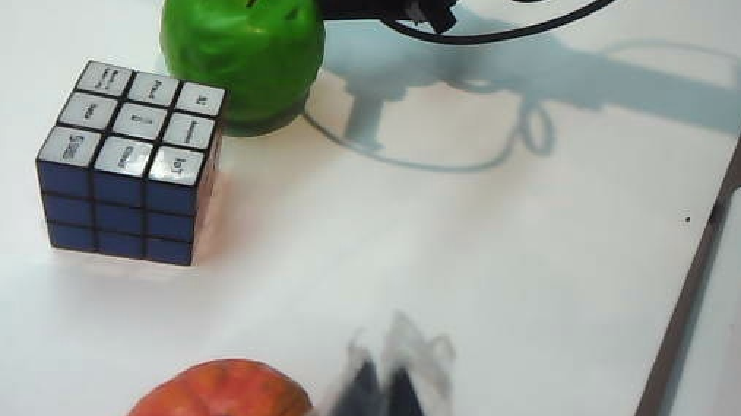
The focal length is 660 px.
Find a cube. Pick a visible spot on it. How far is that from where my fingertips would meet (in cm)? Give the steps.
Where the fingertips would meet: pixel (380, 392), depth ≈ 9.5 cm
Cube: pixel (129, 153), depth ≈ 25.3 cm
Ahead = object depth - fingertip depth = 25.3 - 9.5 = 15.8 cm
Right of the fingertips ≈ -11.1 cm
Down from the fingertips ≈ -2.8 cm
Total distance = √(ahead² + right² + down²) = √(15.8² + (-11.1)² + (-2.8)²) = 19.5 cm
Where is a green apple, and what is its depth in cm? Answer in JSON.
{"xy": [243, 29], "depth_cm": 30.3}
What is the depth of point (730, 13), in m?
0.632
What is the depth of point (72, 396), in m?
0.245
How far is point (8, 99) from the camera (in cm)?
32.2
